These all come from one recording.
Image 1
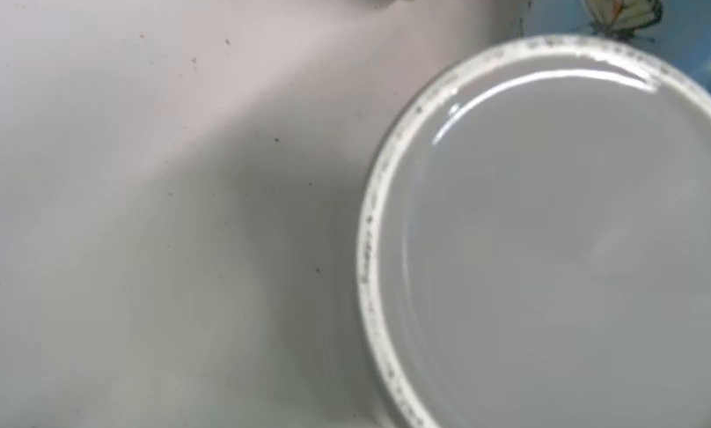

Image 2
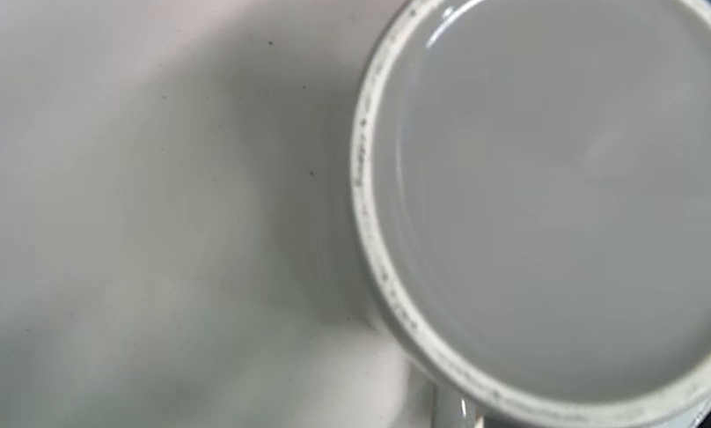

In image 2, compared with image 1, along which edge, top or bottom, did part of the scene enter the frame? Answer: bottom
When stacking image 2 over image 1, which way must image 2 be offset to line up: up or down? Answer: down
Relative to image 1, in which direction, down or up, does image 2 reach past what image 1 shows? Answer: down
